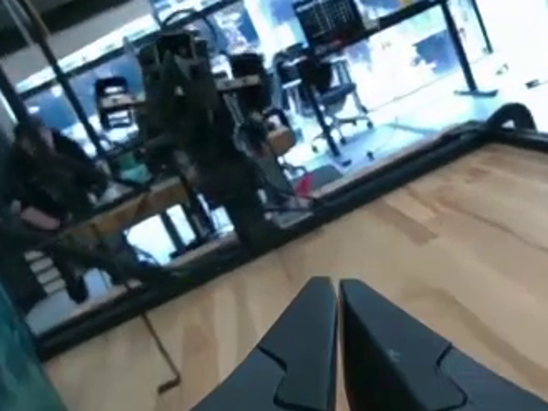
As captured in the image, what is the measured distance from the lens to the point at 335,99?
454.3 centimetres

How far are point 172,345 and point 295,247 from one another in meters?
0.22

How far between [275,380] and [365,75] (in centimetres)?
461.3

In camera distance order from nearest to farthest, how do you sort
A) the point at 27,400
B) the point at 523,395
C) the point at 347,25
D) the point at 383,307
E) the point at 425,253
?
the point at 523,395
the point at 383,307
the point at 27,400
the point at 425,253
the point at 347,25

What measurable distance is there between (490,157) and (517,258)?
0.967 feet

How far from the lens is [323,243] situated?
709 millimetres

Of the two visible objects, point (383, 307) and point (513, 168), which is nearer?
point (383, 307)

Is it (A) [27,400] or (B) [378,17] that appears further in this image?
(B) [378,17]

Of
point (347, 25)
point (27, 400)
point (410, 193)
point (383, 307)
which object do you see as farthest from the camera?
point (347, 25)

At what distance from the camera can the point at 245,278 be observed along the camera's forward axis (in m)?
0.72

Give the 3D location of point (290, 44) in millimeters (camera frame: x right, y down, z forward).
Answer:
(141, -1327, 4471)

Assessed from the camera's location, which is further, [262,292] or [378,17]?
[378,17]

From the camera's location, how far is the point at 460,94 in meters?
4.55

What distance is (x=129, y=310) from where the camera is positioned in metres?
0.77

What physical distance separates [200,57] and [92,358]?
399 millimetres

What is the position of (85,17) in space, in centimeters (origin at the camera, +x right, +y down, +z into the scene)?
(-149.3, -149.8, 438.4)

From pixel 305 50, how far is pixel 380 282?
4.05 m

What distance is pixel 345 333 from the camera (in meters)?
0.09

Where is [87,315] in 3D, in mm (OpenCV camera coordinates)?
(-275, 163, 814)

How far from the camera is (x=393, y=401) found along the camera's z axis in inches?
2.86

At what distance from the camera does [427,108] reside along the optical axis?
14.943 ft

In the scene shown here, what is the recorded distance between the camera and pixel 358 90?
4.51m

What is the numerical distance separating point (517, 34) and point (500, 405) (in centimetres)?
496.2
